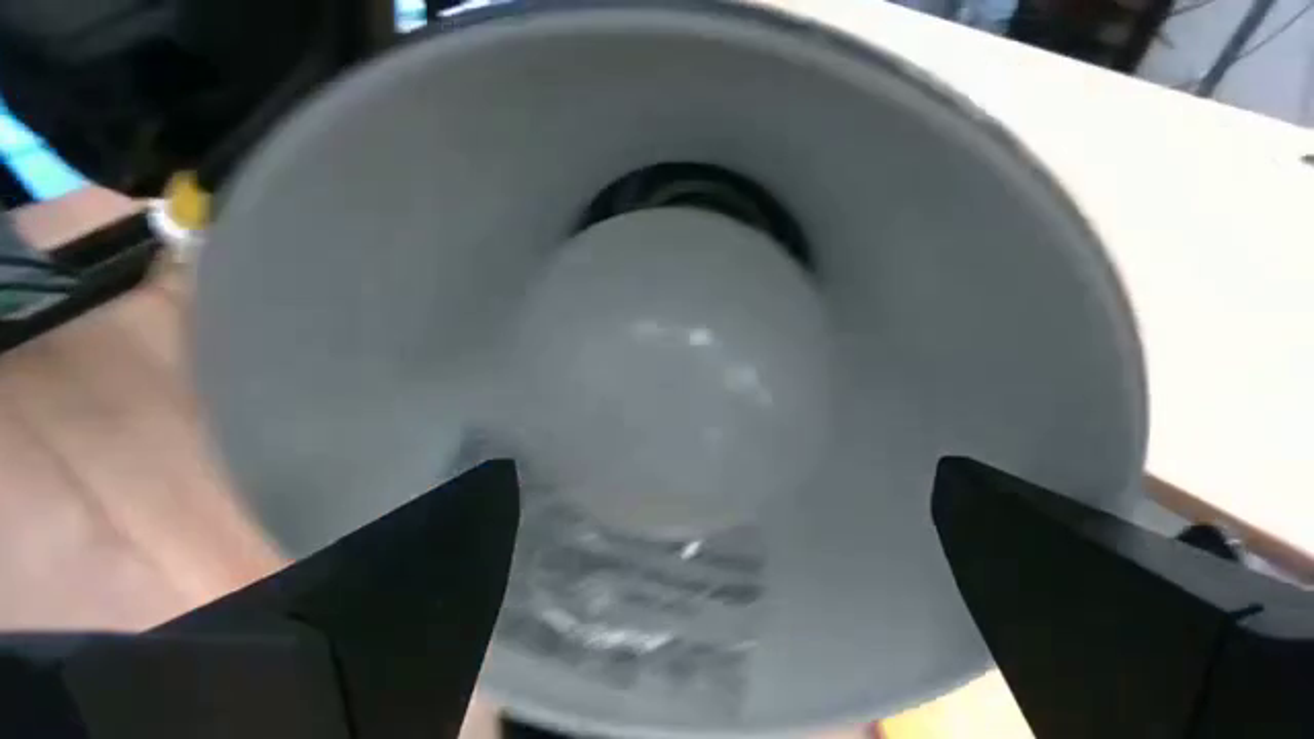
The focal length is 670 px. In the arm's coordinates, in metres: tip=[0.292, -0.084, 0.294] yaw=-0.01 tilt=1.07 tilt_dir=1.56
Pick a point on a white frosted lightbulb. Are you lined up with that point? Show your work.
White frosted lightbulb: at (658, 401)
Where the gripper would land if lowered vertically: below the image
Offset right in the image ≈ -0.012 m
Offset up in the image ≈ 0.026 m
Image right, in the arm's axes = (cos(yaw), sin(yaw)) = (cos(-0.01), sin(-0.01)) = (1.000, -0.010)
Image up, in the arm's axes = (-sin(yaw), cos(yaw)) = (0.010, 1.000)
Move = offset right · image right + offset up · image up = -0.012 · (1.000, -0.010) + 0.026 · (0.010, 1.000) = (-0.012, 0.026) m
New position = tip + move = (0.292, -0.084) + (-0.012, 0.026) = (0.280, -0.058) m
Distance to move = √((-0.012)² + 0.026²) = 0.029 m
Lined up (within 0.02 m)? 0.029 ≥ 0.02, so no
